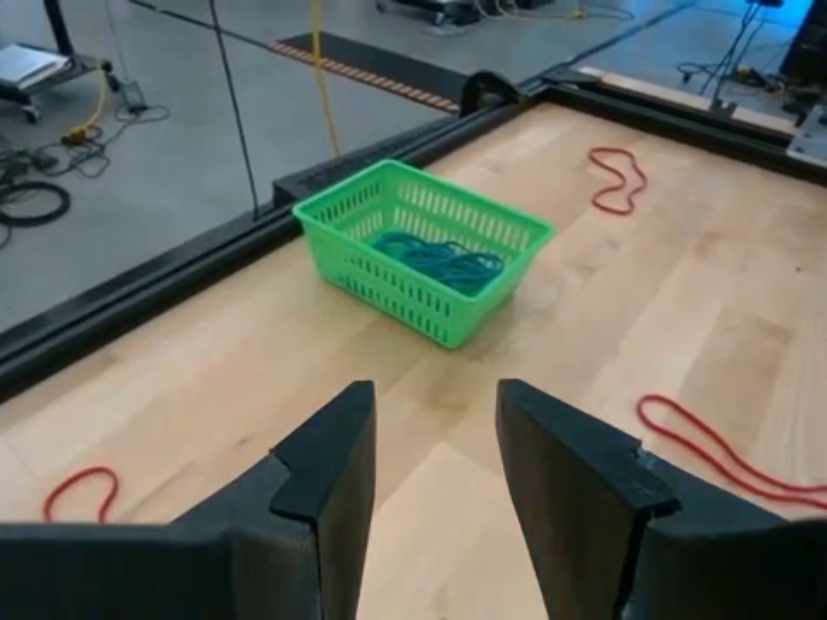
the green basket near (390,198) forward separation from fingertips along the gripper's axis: 0.37 m
